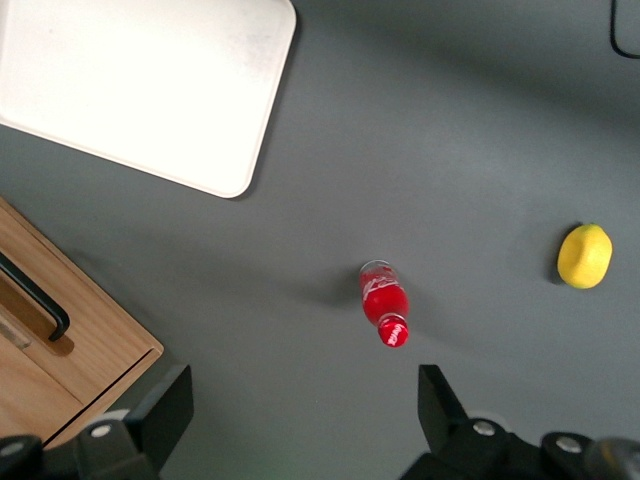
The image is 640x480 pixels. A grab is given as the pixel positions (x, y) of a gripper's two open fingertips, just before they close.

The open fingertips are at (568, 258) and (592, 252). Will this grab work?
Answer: No

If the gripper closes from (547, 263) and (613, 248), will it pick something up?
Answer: Yes

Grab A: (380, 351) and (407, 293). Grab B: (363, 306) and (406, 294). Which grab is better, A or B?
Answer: A

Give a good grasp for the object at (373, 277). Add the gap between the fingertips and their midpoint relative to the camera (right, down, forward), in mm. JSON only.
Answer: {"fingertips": [[365, 322], [412, 308]], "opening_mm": 50, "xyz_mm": [65, 77, 394]}

